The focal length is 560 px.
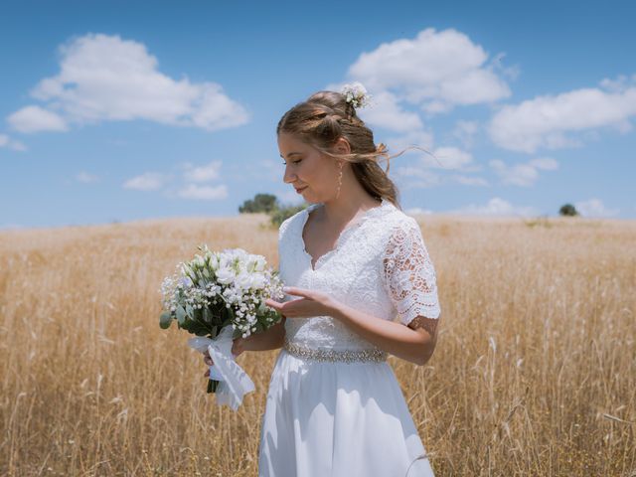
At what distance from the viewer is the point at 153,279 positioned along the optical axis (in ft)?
20.8

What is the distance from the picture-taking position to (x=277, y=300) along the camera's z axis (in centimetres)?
200

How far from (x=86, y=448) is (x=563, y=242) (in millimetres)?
14524

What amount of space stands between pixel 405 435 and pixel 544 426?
2.04 m

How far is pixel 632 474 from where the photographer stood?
2299mm

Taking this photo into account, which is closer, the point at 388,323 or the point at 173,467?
the point at 388,323

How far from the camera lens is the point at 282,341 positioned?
2.05 meters

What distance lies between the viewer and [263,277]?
175 cm

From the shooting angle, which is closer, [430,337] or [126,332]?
[430,337]

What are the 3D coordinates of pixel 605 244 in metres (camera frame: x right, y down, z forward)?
(7.69, 0.17, 15.04)

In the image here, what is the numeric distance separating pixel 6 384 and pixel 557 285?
5291 millimetres

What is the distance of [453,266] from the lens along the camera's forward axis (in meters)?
7.90

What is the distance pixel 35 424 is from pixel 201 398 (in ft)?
3.92

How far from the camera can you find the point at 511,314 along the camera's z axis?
5184 millimetres

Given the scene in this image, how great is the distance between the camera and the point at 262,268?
1835 mm

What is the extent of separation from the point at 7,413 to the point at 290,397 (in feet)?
9.56

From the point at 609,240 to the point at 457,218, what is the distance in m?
23.8

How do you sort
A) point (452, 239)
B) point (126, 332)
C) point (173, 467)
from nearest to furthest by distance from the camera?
point (173, 467) → point (126, 332) → point (452, 239)

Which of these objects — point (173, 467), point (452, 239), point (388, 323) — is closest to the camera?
point (388, 323)

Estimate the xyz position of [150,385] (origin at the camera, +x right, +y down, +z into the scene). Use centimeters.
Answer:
(-117, 102, 392)

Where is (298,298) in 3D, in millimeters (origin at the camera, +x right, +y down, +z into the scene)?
(-61, 189, 1769)

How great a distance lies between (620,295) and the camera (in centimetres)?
575

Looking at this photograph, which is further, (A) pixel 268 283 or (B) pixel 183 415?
(B) pixel 183 415
